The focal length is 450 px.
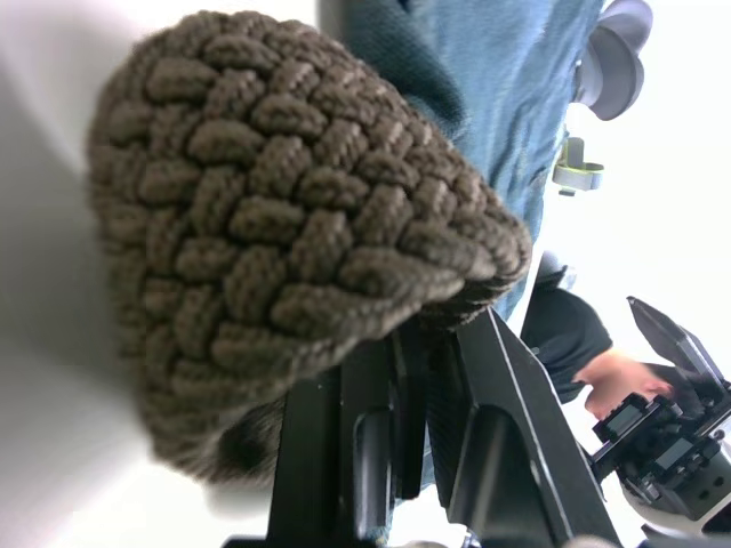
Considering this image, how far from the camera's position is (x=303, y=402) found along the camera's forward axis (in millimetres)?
63

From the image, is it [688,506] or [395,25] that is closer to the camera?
[395,25]

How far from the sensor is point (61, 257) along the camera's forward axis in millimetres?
74

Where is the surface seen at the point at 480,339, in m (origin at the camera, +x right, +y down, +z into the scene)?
(0.017, 0.010, 0.067)

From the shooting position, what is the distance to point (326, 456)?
0.058 metres

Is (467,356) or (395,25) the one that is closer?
(467,356)

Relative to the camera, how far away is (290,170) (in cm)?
5.7

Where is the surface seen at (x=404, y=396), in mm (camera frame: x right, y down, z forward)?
(6, 18, 64)

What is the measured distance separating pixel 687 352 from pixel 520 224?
0.257 meters

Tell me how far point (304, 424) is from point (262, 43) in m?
0.051

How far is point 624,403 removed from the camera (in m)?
0.280

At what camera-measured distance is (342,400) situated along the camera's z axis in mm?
61

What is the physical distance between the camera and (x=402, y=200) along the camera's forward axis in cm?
5.8

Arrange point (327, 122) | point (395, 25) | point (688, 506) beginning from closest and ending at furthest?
point (327, 122)
point (395, 25)
point (688, 506)

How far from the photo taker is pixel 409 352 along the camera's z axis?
6.6cm

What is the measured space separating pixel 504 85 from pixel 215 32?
0.141 meters

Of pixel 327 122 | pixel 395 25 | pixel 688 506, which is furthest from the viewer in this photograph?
pixel 688 506

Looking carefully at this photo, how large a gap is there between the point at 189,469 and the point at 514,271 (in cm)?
6.6

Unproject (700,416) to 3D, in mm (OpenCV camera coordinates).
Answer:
(183, 79, 243)

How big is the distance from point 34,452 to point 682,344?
300 millimetres

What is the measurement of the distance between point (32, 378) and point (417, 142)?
0.074 meters

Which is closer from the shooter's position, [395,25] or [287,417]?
[287,417]

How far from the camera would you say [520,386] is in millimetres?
62
